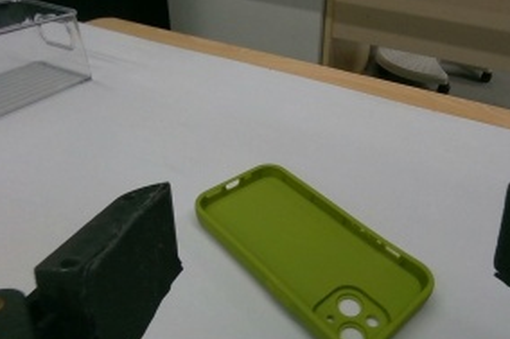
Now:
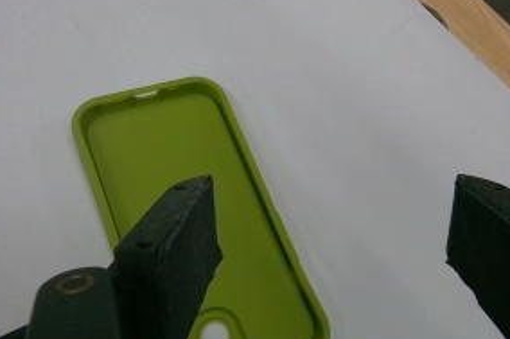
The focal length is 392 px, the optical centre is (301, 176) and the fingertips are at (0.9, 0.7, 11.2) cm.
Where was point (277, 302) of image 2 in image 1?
[383, 272]
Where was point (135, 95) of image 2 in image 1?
[226, 186]
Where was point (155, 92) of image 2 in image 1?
[237, 181]
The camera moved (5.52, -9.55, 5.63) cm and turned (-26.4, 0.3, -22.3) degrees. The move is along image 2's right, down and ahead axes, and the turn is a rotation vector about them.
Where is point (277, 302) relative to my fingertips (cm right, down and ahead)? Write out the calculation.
In image 1: (383, 272)
Lens distortion: small
Without the rotation = (383, 272) rotated by (26.4, -0.3, 22.3) degrees = (372, 116)
Parallax in y = 116 - 302 = -186 px
Pixels from centre = 116 - 176 = -60 px
Depth = (focal length * move down - pixels from centre * move ahead) / parallax = (392 * (-9.55) - (-60) * 5.63) / (-186) = (-3743.6 - (-337.8)) / (-186) = -3405.8 / (-186) = 18.3 cm
Right of the camera = (x - centre x) * depth / focal length = (277 - 301) * 18.3 / 392 = -1.1 cm
Down from the camera = (y - centre y) * depth / focal length = (302 - 176) * 18.3 / 392 = 5.9 cm
Offset = (right, down, depth) - fingertips = (-1.1, 5.9, 18.3) - (0.9, 0.7, 11.2) = (-2.0, 5.2, 7.1) cm
Between the fingers? no
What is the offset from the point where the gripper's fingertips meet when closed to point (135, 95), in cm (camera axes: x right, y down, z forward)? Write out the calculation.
In image 1: (226, 186)
Lens distortion: small
Without the rotation = (226, 186) rotated by (26.4, -0.3, 22.3) degrees = (255, -37)
Parallax in y = -37 - 95 = -132 px
Pixels from centre = -37 - 176 = -213 px
Depth = (focal length * move down - pixels from centre * move ahead) / parallax = (392 * (-9.55) - (-213) * 5.63) / (-132) = (-3743.6 - (-1199.19)) / (-132) = -2544.41 / (-132) = 19.3 cm
Right of the camera = (x - centre x) * depth / focal length = (135 - 301) * 19.3 / 392 = -8.2 cm
Down from the camera = (y - centre y) * depth / focal length = (95 - 176) * 19.3 / 392 = -4.0 cm
Offset = (right, down, depth) - fingertips = (-8.2, -4.0, 19.3) - (0.9, 0.7, 11.2) = (-9.1, -4.7, 8.1) cm
Between the fingers? no
